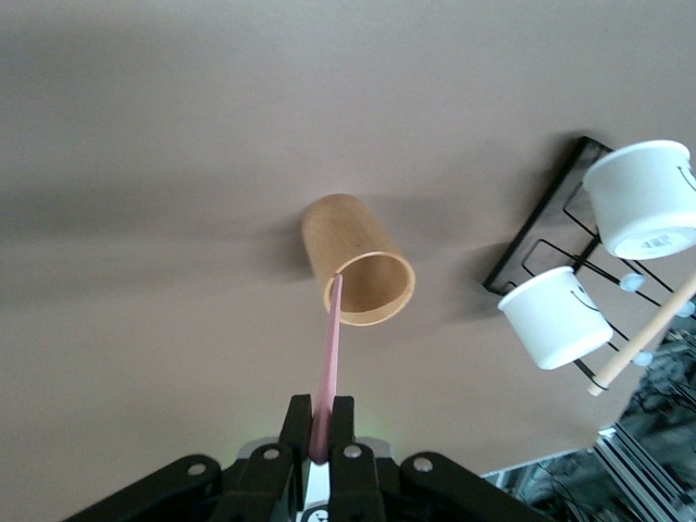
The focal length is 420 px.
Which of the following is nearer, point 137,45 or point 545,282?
point 137,45

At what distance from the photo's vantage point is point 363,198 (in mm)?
458

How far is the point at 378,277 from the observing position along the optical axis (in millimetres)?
414

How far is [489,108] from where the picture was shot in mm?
440

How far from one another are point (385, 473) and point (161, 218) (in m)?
0.369

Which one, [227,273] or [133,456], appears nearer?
[227,273]

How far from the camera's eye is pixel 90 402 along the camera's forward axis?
50.9 cm

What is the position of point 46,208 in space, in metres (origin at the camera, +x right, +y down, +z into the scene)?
(-0.276, -0.049, 0.378)

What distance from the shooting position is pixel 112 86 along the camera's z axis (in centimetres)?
34.2

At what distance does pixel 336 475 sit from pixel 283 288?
0.395 m

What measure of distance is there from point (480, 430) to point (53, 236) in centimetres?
73.2

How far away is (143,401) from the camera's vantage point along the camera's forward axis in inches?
20.89

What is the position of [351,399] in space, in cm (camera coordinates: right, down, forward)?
(0.0, 5.0, 15.3)

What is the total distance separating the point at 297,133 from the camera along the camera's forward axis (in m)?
0.401

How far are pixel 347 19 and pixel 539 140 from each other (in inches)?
10.14

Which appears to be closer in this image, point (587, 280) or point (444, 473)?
point (444, 473)

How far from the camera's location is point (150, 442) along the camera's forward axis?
1.875 ft

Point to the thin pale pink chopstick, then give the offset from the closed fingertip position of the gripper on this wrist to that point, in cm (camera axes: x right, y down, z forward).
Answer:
(327,370), offset (0.1, -1.2, 2.2)
